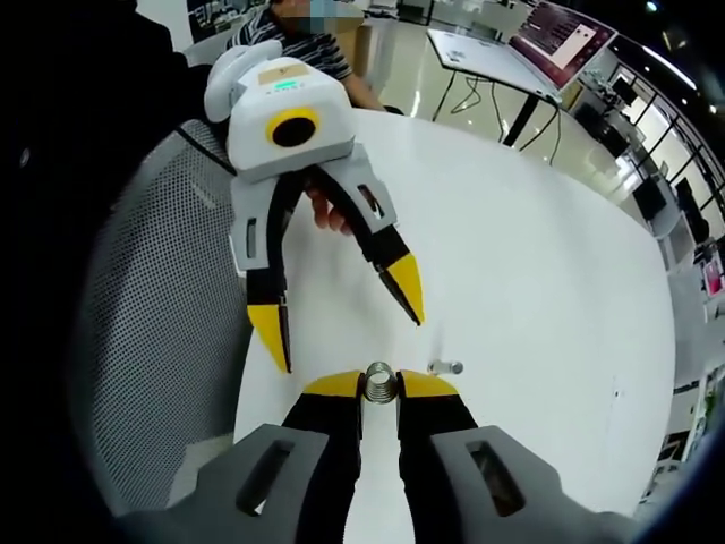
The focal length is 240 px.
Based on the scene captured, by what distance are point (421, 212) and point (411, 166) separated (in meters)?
0.091

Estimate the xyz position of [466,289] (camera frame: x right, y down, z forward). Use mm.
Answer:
(111, 26, 268)

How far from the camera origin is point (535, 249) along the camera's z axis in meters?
0.303

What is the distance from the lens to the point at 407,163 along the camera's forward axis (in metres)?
0.345

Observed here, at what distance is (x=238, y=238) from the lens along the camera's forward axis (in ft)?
0.429

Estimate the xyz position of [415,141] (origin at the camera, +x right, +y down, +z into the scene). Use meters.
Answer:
(0.075, -0.220, 0.373)

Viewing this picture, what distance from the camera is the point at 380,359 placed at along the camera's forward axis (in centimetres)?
22.8

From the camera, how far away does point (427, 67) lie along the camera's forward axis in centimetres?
206.5

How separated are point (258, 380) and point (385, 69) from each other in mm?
2671

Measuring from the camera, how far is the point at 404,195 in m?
0.317

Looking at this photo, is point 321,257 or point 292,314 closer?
point 292,314

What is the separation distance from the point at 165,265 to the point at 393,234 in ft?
0.634

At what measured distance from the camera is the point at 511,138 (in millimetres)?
587

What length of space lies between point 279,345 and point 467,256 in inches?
9.49

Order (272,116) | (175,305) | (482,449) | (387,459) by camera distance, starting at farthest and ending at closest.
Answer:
(387,459) → (175,305) → (272,116) → (482,449)

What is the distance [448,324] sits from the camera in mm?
249

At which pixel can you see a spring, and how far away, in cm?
[381, 381], 11.1 cm

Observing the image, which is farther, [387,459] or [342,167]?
[387,459]
